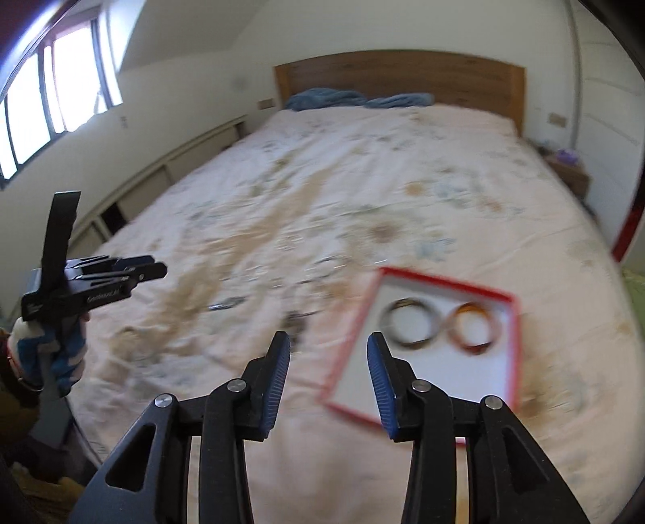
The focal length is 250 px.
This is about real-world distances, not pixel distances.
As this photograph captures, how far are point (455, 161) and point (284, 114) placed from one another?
3.887 ft

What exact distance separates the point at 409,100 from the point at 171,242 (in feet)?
4.442

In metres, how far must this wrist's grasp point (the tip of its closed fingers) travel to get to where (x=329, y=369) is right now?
0.184

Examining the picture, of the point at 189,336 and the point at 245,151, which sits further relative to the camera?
the point at 245,151

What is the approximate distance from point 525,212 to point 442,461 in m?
0.629

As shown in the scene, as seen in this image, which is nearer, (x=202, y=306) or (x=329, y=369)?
(x=329, y=369)

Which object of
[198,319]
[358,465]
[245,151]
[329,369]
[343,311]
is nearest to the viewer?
[358,465]

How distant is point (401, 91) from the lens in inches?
51.28

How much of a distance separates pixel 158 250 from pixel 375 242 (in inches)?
21.75

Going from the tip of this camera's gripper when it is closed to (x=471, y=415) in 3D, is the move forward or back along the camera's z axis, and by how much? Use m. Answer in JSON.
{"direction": "back", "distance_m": 0.070}

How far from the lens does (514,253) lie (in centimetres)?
35.9

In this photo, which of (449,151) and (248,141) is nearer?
(449,151)

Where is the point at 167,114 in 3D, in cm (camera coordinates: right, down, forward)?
(-112.5, -112.2, 118.6)

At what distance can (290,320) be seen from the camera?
360mm

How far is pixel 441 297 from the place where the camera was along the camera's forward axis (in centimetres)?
33.5

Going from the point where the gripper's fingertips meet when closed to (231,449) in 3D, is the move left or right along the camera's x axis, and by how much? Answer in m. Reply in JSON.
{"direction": "left", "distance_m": 0.025}

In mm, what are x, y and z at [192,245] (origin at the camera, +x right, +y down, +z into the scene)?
(-320, -70, 519)

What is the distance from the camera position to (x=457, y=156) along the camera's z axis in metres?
0.713

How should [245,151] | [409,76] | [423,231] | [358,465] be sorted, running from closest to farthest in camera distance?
[358,465], [423,231], [245,151], [409,76]

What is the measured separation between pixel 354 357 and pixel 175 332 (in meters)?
0.309

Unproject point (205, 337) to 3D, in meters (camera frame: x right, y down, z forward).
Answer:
(-0.196, 0.100, 0.353)

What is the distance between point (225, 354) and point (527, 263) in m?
0.519

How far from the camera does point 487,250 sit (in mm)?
379

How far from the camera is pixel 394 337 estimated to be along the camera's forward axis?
12.15 inches

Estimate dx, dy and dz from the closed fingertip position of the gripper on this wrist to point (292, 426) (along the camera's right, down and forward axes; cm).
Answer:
(-4.3, 13.7, 11.7)

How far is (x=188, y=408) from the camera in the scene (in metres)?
0.062

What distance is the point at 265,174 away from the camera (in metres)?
0.751
